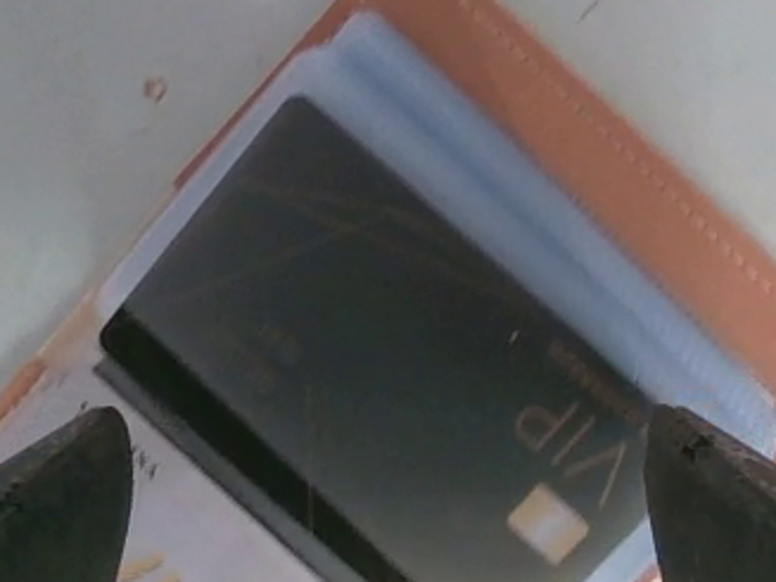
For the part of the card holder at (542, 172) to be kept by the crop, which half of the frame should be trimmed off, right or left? left
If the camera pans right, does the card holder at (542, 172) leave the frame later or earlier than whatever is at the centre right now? later
